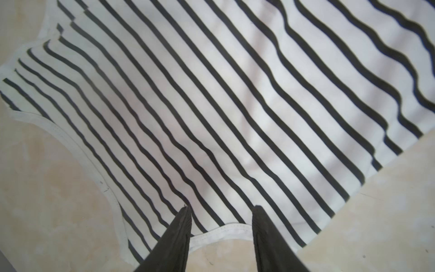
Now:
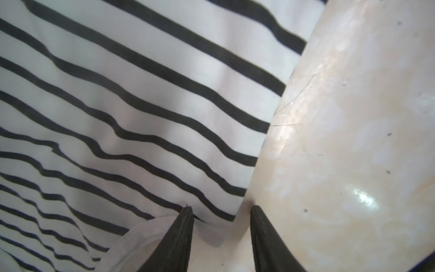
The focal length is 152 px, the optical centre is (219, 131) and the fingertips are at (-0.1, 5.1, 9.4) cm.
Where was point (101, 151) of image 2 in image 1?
[244, 172]
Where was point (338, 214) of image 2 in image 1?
[386, 268]
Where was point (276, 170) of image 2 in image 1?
[354, 221]
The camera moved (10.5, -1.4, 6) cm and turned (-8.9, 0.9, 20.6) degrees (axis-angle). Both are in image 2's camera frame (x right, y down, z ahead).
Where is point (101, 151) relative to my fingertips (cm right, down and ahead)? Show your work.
In image 1: (244, 172)
Lens distortion: small
Without the rotation = (244, 172) rotated by (8.9, -0.9, -20.6) degrees = (249, 137)
Shift in x = 249 - 101 = 148 px
Pixels from centre = 249 - 219 = 30 px
Depth = (focal length * move right - pixels from centre * move ahead) / shift = (152 * 10.5 - 30 * 6) / 148 = (1596 - 180) / 148 = 1416 / 148 = 9.6 cm
Right of the camera = (x - centre x) * depth / focal length = (101 - 219) * 9.6 / 152 = -7.5 cm
Down from the camera = (y - centre y) * depth / focal length = (151 - 131) * 9.6 / 152 = 1.3 cm
Offset = (right, down, depth) - fingertips = (-7.5, 1.3, 9.6) - (-0.1, 5.1, 9.4) = (-7.4, -3.8, 0.2) cm
If I closed now, would that point be between the fingertips? no
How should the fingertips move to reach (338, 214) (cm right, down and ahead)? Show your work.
In image 1: (386, 268)
Lens distortion: small
Without the rotation = (386, 268) rotated by (8.9, -0.9, -20.6) degrees = (397, 172)
Shift in x = 397 - 338 = 59 px
Pixels from centre = 397 - 219 = 178 px
Depth = (focal length * move right - pixels from centre * move ahead) / shift = (152 * 10.5 - 178 * 6) / 59 = (1596 - 1068) / 59 = 528 / 59 = 8.9 cm
Right of the camera ≈ 7.0 cm
Down from the camera ≈ 4.6 cm
Offset = (right, down, depth) - fingertips = (7.0, 4.6, 8.9) - (-0.1, 5.1, 9.4) = (7.1, -0.5, -0.5) cm
If I closed now, would that point be between the fingertips? no
